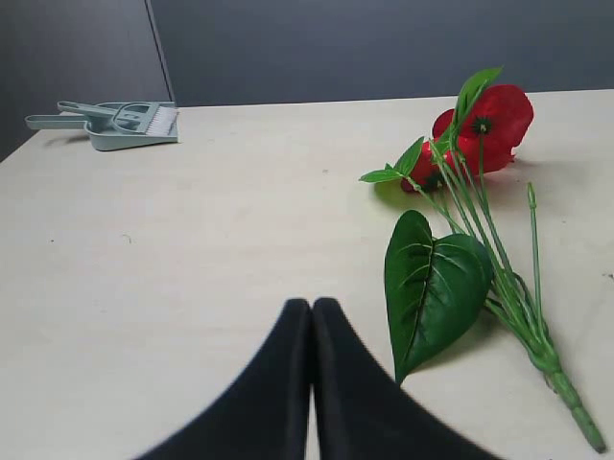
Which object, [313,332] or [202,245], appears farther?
[202,245]

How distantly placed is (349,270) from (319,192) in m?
0.119

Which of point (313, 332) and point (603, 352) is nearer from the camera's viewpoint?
point (313, 332)

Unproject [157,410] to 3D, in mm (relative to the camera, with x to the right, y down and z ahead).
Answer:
(-89, 122, 287)

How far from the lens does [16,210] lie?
1.547ft

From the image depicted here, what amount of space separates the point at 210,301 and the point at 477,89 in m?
0.294

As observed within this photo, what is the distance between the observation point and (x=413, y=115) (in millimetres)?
612

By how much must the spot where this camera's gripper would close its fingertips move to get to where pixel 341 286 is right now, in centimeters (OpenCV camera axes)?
(2.6, 2.8, 24.5)

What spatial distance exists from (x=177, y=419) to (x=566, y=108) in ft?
1.888

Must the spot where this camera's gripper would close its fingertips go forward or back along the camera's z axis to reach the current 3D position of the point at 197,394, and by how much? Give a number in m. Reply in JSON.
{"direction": "forward", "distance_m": 0.175}

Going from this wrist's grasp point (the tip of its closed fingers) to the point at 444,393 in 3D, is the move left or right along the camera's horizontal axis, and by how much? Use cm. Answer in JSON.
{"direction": "right", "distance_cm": 8.2}

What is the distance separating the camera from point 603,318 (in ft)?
1.073

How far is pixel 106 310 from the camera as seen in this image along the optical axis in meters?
0.356

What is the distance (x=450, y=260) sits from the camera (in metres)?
0.319

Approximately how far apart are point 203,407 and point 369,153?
1.100ft

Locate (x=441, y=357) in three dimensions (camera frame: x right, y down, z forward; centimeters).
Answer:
(8.8, 9.6, 30.6)

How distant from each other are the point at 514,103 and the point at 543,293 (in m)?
0.188

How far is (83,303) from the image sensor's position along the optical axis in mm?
363

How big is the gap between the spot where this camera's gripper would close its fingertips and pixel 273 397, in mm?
46

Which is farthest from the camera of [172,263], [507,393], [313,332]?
[172,263]

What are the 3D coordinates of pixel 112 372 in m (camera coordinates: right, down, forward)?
(-0.125, 0.107, 0.310)

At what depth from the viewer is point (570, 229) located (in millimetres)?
407

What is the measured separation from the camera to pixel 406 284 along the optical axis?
1.027 ft

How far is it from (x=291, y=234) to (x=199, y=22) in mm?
526

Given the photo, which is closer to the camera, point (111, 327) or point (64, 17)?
point (111, 327)

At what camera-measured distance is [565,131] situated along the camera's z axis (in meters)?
0.553

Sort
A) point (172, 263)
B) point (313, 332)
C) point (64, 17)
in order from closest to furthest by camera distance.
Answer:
point (313, 332) < point (172, 263) < point (64, 17)
